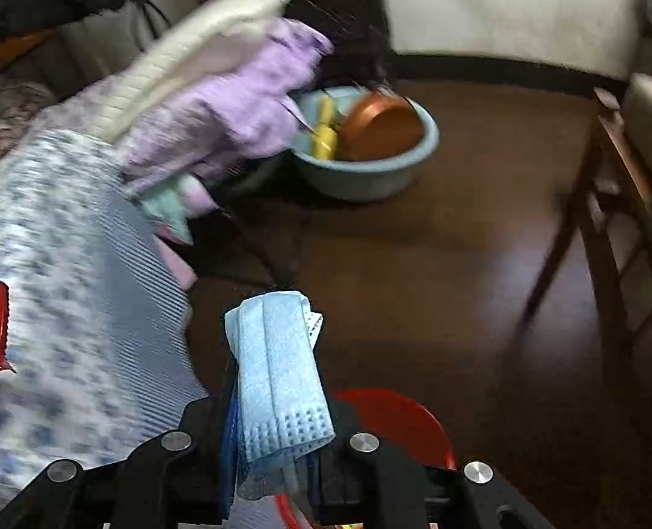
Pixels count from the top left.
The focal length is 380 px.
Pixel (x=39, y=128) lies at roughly 43.8 in from the camera.
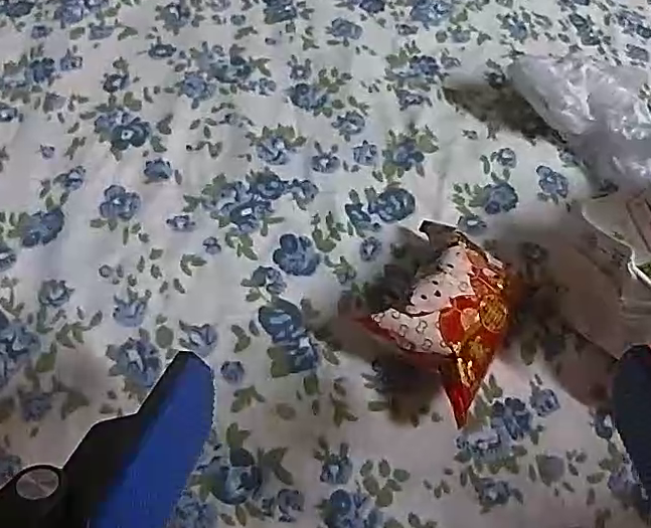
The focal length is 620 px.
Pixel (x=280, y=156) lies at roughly 8.8 in from the camera.
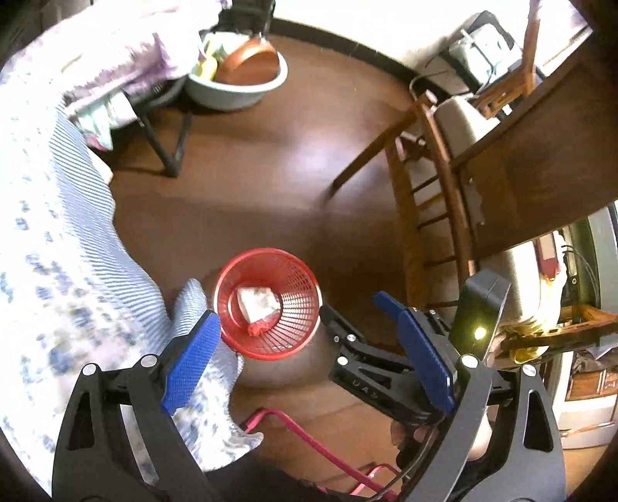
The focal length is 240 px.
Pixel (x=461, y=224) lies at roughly 13.3 in from the camera.
